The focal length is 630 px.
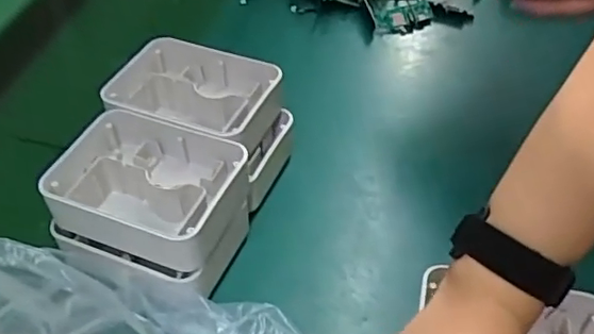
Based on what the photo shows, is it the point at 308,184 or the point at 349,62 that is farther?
the point at 349,62

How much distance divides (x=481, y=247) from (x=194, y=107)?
0.278 m

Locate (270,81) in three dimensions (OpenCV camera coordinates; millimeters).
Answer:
(-22, -71, 525)

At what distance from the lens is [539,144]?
1.142 ft

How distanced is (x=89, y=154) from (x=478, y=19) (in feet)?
1.553

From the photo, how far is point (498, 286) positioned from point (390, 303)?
15.3 cm

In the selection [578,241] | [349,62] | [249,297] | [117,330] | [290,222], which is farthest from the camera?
[349,62]

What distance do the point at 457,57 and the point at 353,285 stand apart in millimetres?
331

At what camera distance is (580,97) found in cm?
33.0

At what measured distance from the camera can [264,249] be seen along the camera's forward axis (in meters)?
0.501

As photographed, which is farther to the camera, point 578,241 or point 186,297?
point 186,297

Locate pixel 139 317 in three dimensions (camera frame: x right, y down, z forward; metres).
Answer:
(-0.108, 0.103, 0.432)

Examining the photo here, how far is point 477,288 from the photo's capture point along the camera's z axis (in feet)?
1.110

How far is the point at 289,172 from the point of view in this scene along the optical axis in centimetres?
55.9

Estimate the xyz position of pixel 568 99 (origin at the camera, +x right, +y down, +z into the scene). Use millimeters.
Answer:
(146, -36, 338)

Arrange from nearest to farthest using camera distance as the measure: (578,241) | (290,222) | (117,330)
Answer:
(578,241) → (117,330) → (290,222)

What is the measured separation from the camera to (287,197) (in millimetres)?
539

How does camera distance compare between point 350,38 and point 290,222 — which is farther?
point 350,38

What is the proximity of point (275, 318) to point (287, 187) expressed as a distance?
15.5 cm

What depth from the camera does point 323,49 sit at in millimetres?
695

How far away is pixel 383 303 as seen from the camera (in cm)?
48.1

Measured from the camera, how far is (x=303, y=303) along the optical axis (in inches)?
18.53
